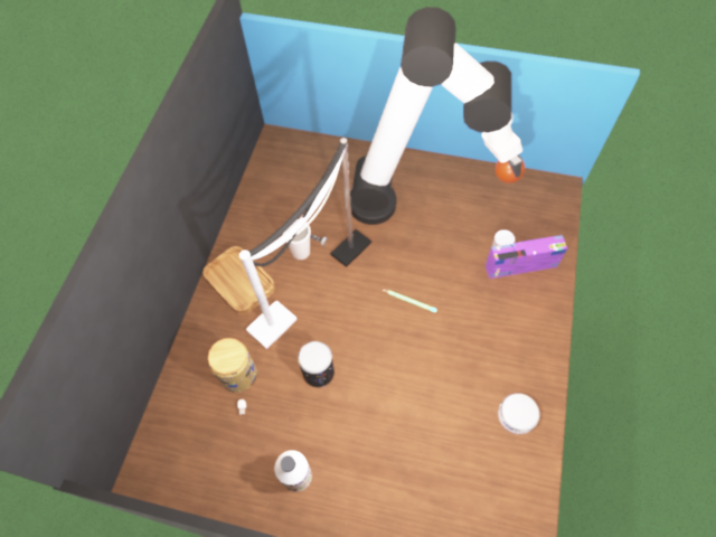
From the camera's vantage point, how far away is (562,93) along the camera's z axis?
1.394 m

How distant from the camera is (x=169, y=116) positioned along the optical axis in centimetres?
118.7

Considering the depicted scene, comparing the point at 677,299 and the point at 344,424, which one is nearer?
the point at 344,424

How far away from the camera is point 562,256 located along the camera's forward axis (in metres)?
1.444

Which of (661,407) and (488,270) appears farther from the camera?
(661,407)

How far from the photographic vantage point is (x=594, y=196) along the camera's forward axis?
8.855 ft

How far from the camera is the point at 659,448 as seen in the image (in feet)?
7.061

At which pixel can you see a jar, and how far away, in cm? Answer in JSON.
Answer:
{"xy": [232, 365], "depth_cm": 124.8}

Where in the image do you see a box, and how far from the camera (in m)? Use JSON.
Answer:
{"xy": [525, 256], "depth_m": 1.408}

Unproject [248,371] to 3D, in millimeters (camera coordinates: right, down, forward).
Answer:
(-242, 230, 1300)

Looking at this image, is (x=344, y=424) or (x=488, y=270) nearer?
(x=344, y=424)

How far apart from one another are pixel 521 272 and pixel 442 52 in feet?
2.105

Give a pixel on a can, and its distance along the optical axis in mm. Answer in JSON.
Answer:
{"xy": [518, 413], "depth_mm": 1280}

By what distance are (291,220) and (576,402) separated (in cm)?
155.9

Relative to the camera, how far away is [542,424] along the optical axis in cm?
130.2

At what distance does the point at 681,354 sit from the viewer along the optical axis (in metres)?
2.323

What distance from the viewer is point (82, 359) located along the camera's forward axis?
3.446 ft

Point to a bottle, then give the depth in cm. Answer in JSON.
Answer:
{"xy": [293, 471], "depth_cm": 114.4}

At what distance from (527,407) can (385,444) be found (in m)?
0.323

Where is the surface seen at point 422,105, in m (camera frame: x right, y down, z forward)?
(0.134, -0.339, 1.218)

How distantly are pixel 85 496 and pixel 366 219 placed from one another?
0.892m
